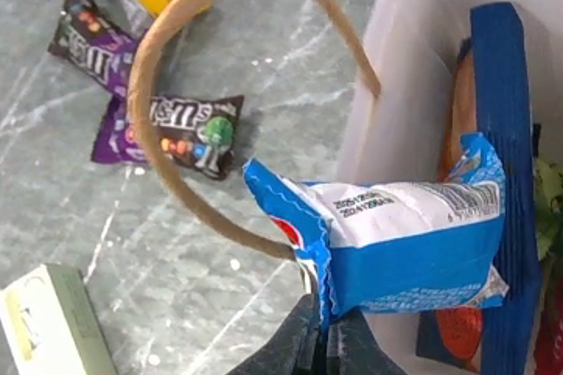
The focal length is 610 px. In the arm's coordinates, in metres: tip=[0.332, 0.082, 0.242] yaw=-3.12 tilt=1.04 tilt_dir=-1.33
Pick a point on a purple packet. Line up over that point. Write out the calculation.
Purple packet: at (89, 39)
Where the gripper would land: (486, 305)
Error right in the image ≈ -0.283 m
Error up in the image ≈ 0.194 m
Image right, in the arm's axes = (cos(yaw), sin(yaw)) = (cos(-3.12), sin(-3.12)) = (-1.000, -0.022)
Image up, in the arm's axes = (-sin(yaw), cos(yaw)) = (0.022, -1.000)
Move = error right × image right + error up × image up = -0.283 × (-1.000, -0.022) + 0.194 × (0.022, -1.000) = (0.287, -0.188) m
New position = tip + move = (0.332, 0.082) + (0.287, -0.188) = (0.619, -0.106) m
Distance to move = √(0.287² + (-0.188)²) = 0.343 m
Lined up before the move (within 0.02 m)? 0.343 ≥ 0.02, so no
